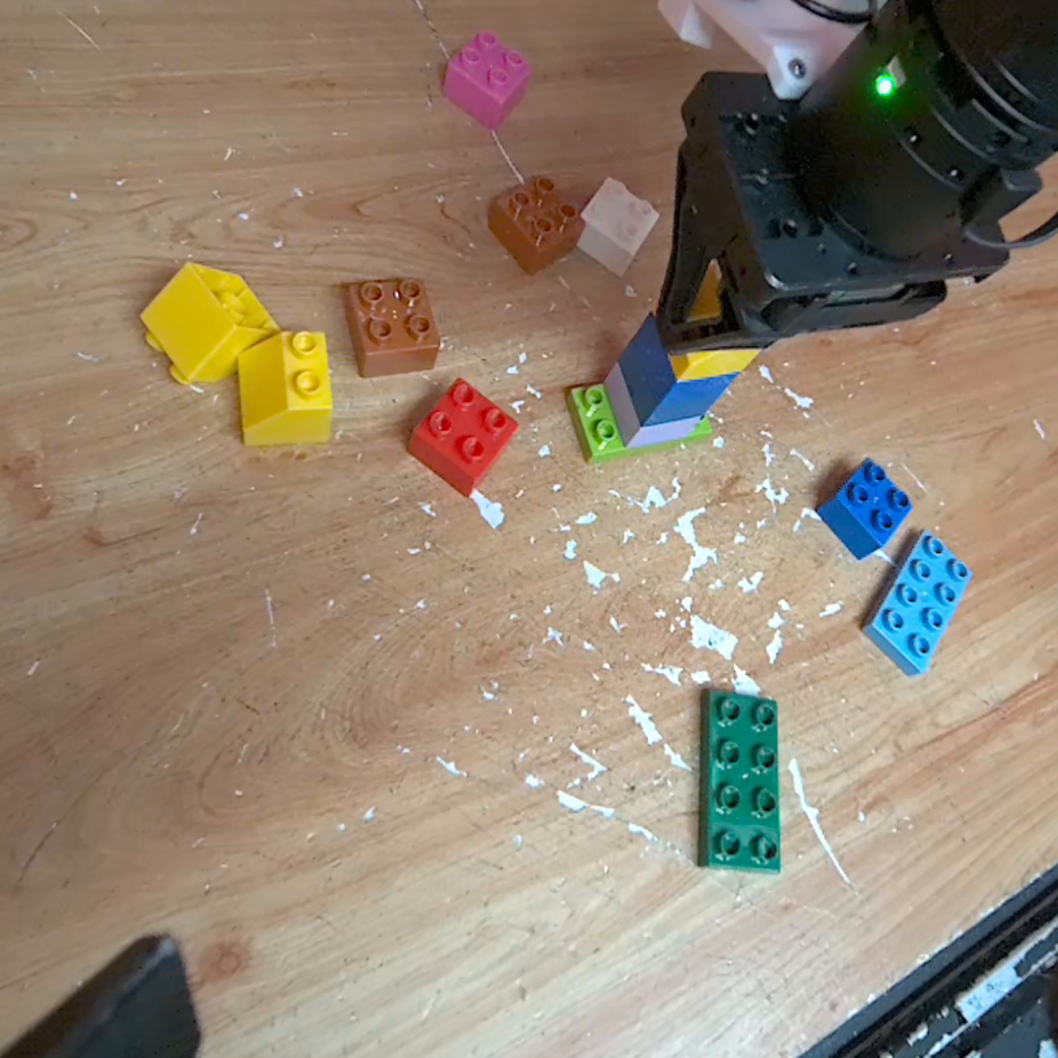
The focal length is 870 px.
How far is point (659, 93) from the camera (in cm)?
49.8
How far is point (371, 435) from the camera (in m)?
0.362
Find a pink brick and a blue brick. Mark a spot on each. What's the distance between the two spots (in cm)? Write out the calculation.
Pink brick: pixel (484, 73), depth ~ 43.3 cm
Blue brick: pixel (927, 594), depth ~ 41.9 cm
Difference across the image ~ 32.1 cm
Depth difference = 43.3 - 41.9 = 1.4 cm
Distance = sqrt(difference across the image**2 + depth difference**2) = sqrt(32.1**2 + 1.4**2) = 32.1 cm
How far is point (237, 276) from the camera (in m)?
0.367
